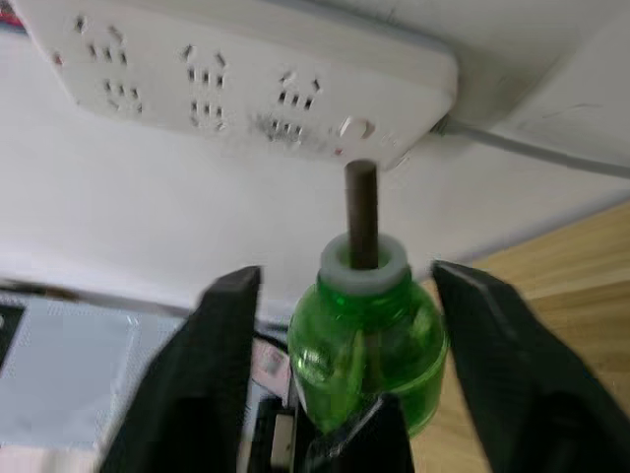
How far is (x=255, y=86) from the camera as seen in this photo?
17.2 centimetres

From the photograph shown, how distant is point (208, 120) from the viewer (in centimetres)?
20.1

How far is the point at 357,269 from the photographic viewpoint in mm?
88

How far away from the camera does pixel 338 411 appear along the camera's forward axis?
0.304 ft

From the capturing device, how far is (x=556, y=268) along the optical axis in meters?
0.336

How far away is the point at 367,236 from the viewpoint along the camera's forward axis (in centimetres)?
8.4

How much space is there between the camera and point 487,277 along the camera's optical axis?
0.084 m

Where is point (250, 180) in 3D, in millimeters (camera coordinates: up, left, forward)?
(46, 53, 313)

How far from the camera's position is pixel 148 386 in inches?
2.53

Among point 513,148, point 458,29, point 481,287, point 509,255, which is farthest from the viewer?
point 509,255

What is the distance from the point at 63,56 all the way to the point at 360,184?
163mm

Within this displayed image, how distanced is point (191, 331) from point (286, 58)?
0.404 ft

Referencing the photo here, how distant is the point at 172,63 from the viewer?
0.162 metres

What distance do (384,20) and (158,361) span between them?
0.162 meters

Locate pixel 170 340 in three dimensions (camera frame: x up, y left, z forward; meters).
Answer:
(-0.019, 0.027, 0.071)

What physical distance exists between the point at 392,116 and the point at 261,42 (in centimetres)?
7.0

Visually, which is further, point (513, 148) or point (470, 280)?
point (513, 148)

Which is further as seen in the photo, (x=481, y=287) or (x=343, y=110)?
(x=343, y=110)

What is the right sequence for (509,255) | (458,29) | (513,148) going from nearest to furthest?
(458,29)
(513,148)
(509,255)

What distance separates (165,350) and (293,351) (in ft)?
0.128

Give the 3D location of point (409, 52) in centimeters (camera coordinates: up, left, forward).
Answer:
(7.7, -4.0, 15.9)

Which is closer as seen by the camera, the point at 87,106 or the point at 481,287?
the point at 481,287

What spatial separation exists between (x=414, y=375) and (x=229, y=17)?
0.454 feet
